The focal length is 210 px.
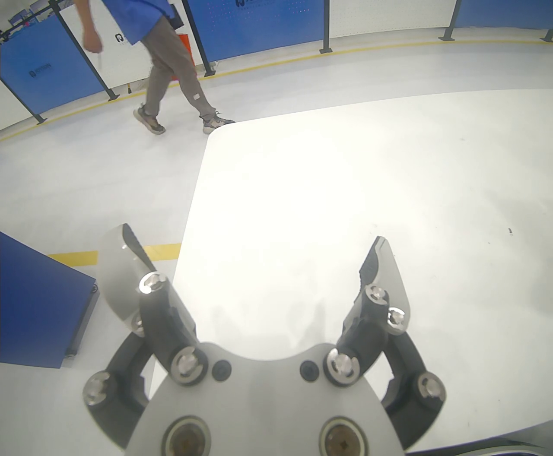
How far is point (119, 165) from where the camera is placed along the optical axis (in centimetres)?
180.9

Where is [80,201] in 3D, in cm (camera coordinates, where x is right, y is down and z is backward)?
(-157.1, -22.2, -164.2)

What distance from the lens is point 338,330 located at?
9.06 inches

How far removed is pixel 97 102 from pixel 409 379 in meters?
4.206

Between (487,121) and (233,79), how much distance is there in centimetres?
260.1

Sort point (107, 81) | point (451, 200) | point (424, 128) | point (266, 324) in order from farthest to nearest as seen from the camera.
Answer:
point (107, 81) > point (424, 128) > point (451, 200) > point (266, 324)

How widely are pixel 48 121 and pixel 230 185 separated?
4.431m

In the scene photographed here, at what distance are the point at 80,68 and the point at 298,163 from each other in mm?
3869

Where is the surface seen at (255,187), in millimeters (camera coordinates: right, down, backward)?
(-24, -75, -388)

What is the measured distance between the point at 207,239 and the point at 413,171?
0.372 metres

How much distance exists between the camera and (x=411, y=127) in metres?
0.422

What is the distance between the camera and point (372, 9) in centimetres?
203.3

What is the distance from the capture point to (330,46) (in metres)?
2.368

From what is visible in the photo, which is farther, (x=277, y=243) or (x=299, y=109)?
(x=299, y=109)

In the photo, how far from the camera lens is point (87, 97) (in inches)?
115.79

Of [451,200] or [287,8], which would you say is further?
[287,8]

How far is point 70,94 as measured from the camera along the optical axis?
279.9 centimetres

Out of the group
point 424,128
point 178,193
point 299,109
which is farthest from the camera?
point 299,109

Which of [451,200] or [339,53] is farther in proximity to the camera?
[339,53]

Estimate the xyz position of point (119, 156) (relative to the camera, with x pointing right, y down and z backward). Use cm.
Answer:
(-140.9, -67.3, -189.4)

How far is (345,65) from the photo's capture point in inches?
81.54

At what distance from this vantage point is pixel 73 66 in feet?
8.073

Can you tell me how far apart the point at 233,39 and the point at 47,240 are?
2749 millimetres
